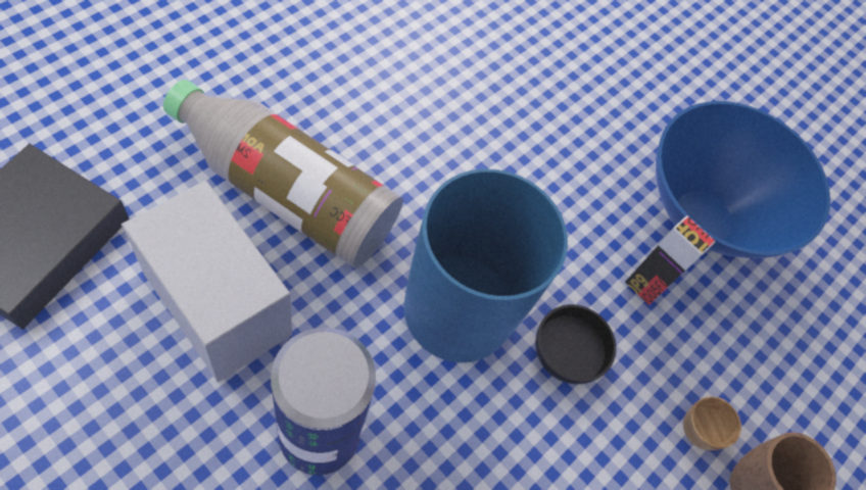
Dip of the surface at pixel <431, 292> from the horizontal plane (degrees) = 89°
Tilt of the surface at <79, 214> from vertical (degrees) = 90°
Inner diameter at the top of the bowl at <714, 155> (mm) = 131 millimeters
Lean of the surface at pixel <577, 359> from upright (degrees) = 90°
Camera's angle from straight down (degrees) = 29°
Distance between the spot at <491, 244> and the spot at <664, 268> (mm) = 125 millimeters
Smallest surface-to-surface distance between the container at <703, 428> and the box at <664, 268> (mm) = 80 millimeters
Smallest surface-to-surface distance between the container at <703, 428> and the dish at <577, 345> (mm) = 62 millimeters
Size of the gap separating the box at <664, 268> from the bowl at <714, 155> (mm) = 15 millimeters
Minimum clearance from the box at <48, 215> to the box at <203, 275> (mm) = 36 millimeters
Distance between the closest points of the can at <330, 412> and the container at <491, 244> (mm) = 64 millimeters
